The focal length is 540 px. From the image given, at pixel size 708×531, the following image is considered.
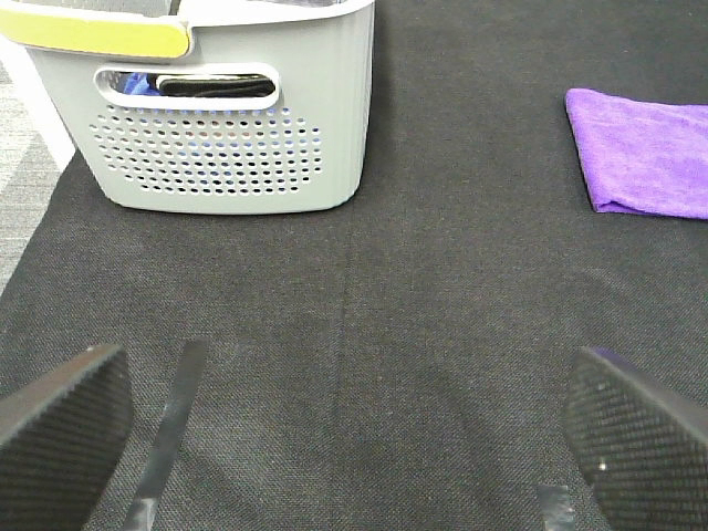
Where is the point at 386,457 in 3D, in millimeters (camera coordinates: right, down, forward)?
(21, 133, 338)

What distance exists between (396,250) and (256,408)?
163 mm

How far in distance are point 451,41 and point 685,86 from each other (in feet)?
0.800

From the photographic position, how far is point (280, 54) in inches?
13.31

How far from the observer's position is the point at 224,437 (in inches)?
13.81

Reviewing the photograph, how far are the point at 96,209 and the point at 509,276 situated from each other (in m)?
0.356

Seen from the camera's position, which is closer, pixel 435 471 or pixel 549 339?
pixel 435 471

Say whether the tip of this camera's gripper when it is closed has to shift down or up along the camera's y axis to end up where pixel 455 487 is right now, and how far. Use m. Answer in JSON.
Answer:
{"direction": "down", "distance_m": 0.106}

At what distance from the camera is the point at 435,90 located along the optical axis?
56.8 cm

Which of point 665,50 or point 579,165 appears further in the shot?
point 665,50

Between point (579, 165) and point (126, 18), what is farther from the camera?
point (579, 165)

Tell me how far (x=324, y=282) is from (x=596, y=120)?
300 millimetres

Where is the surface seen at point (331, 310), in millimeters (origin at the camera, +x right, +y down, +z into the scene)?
(-16, 52, 409)

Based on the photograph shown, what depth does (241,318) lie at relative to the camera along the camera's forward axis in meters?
0.407

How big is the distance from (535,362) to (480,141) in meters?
0.227

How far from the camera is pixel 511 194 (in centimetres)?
47.3

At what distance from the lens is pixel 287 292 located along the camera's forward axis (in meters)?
0.420

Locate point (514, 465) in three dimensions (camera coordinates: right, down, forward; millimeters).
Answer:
(98, 135, 332)

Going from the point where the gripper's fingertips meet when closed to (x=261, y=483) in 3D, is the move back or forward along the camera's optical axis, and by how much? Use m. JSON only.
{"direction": "forward", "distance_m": 0.215}

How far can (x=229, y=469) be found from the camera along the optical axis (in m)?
0.337

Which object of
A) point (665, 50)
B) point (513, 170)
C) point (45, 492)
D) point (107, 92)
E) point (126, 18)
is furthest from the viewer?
point (665, 50)

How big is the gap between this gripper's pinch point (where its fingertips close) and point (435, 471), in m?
0.241

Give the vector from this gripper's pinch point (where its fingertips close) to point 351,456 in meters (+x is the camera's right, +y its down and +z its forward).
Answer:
(-0.006, 0.094, 0.223)

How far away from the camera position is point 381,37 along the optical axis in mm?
631

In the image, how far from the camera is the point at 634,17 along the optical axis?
2.097 feet

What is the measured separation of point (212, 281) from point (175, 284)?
29mm

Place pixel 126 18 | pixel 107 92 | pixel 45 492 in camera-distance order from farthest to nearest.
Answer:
1. pixel 107 92
2. pixel 126 18
3. pixel 45 492
